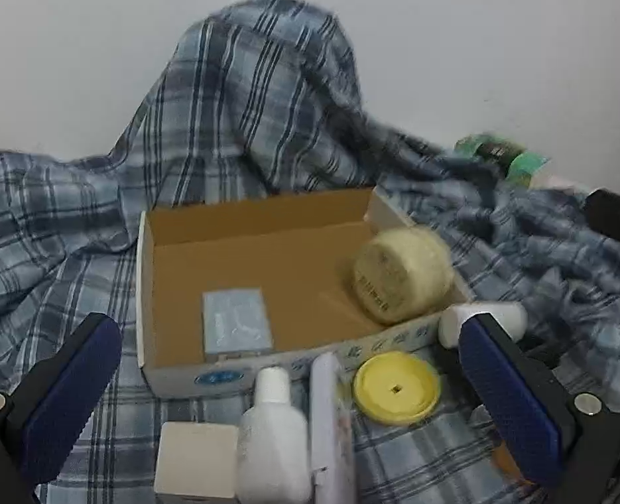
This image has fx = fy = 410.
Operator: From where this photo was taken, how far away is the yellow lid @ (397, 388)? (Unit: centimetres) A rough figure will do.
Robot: 27
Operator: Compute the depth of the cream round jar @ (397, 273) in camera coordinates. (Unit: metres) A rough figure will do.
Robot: 0.29
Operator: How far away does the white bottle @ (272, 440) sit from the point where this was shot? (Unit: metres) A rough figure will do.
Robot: 0.20
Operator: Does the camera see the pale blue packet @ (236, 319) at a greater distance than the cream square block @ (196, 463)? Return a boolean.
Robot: true
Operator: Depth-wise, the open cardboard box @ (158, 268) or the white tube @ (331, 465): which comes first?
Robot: white tube
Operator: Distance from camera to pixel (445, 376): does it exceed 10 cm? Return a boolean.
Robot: true
